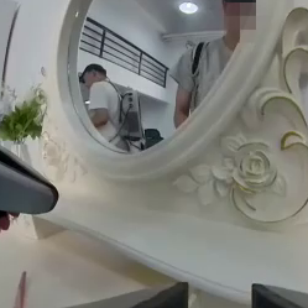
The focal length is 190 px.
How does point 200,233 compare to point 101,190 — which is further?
point 101,190

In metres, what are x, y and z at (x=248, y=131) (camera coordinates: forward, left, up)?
(0.233, -0.124, 0.035)

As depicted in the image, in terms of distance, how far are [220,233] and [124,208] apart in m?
0.20

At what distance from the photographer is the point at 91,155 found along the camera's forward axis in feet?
1.34

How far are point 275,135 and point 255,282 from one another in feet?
0.61

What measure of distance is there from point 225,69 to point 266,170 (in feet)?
0.49

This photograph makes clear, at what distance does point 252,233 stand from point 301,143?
14.5 centimetres

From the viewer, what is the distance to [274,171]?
7.85 inches

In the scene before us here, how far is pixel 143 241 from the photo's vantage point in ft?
0.77

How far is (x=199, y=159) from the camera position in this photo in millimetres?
276

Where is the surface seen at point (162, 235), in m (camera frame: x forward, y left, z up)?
(0.249, -0.008, -0.113)

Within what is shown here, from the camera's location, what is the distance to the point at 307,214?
0.593ft

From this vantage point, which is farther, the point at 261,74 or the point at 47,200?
the point at 261,74

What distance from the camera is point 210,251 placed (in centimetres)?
19.8

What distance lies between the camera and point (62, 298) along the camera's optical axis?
0.23m

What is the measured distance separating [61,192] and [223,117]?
1.418 ft

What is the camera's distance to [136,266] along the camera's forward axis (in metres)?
0.30

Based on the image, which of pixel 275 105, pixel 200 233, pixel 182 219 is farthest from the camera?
pixel 182 219

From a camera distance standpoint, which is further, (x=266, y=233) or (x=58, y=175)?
(x=58, y=175)

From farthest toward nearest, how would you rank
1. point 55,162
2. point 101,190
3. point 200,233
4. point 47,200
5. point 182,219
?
point 55,162 → point 101,190 → point 182,219 → point 200,233 → point 47,200

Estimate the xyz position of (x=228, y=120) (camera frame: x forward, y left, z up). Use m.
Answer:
(0.242, -0.097, 0.048)

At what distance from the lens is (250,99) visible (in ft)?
0.73

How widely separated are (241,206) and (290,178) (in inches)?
3.14
